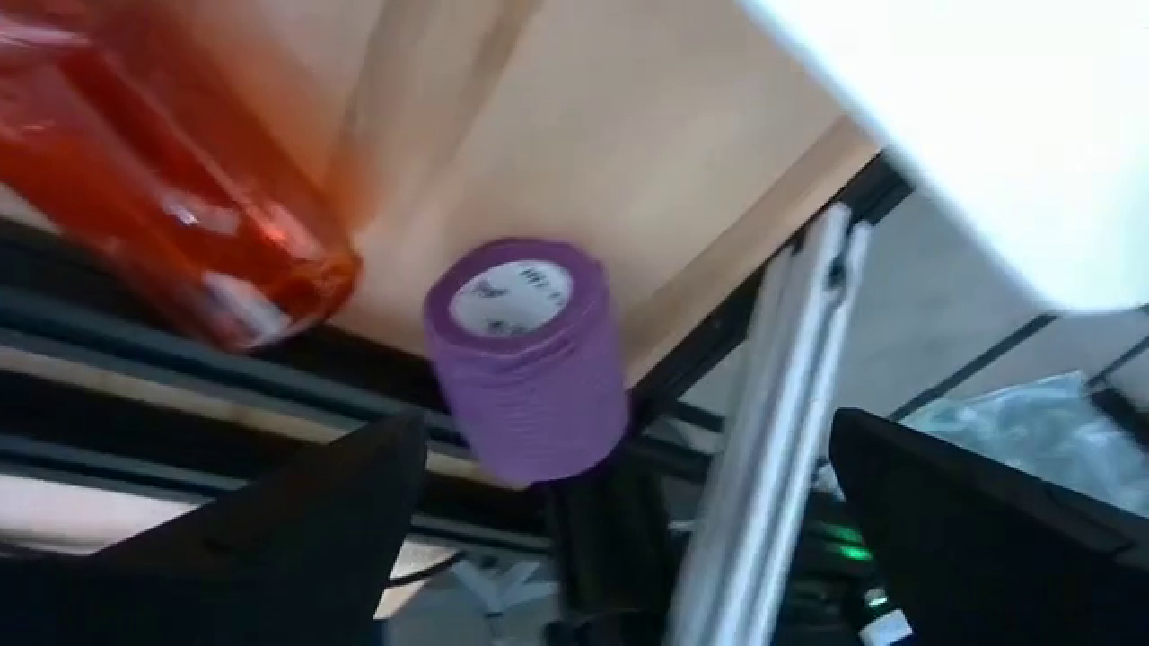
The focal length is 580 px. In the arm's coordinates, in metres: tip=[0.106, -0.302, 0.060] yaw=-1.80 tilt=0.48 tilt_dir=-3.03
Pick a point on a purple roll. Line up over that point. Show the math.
Purple roll: at (526, 359)
Spot straight below the gripper: (597, 299)
Error right in the picture ≈ -0.018 m
Error up in the picture ≈ -0.003 m
Picture right, in the arm's axes = (cos(yaw), sin(yaw)) = (cos(-1.80), sin(-1.80)) = (-0.227, -0.974)
Picture up, in the arm's axes = (-sin(yaw), cos(yaw)) = (0.974, -0.227)
Move = error right · picture right + error up · picture up = -0.018 · (-0.227, -0.974) + (-0.003) · (0.974, -0.227) = (0.001, 0.018) m
New position = tip + move = (0.106, -0.302) + (0.001, 0.018) = (0.107, -0.284) m
Distance to move = √(0.001² + 0.018²) = 0.018 m
Already lined up (within 0.02 m)? 0.018 < 0.02, so yes
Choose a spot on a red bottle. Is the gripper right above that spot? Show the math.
Red bottle: at (171, 198)
Spot straight below the gripper: (597, 299)
Error right in the picture ≈ -0.084 m
Error up in the picture ≈ 0.029 m
Picture right, in the arm's axes = (cos(yaw), sin(yaw)) = (cos(-1.80), sin(-1.80)) = (-0.227, -0.974)
Picture up, in the arm's axes = (-sin(yaw), cos(yaw)) = (0.974, -0.227)
Move = error right · picture right + error up · picture up = -0.084 · (-0.227, -0.974) + 0.029 · (0.974, -0.227) = (0.047, 0.075) m
New position = tip + move = (0.106, -0.302) + (0.047, 0.075) = (0.153, -0.227) m
Distance to move = √(0.047² + 0.075²) = 0.089 m
Lined up (within 0.02 m)? 0.089 ≥ 0.02, so no
